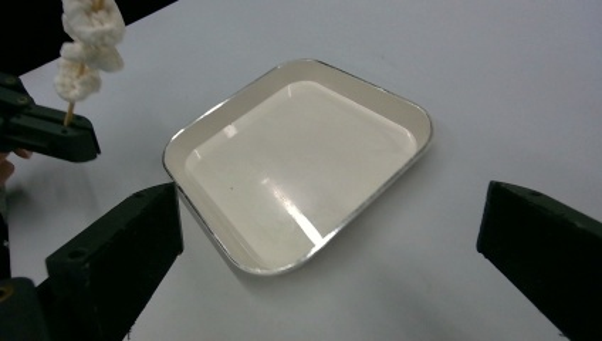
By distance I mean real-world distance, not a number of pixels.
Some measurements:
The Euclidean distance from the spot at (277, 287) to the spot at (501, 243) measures 11.4 cm.
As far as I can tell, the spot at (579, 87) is 20.6 cm from the camera.
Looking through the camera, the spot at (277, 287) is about 16.5 cm away.
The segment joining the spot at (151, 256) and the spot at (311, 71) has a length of 22.2 cm.
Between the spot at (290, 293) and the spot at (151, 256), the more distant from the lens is the spot at (290, 293).
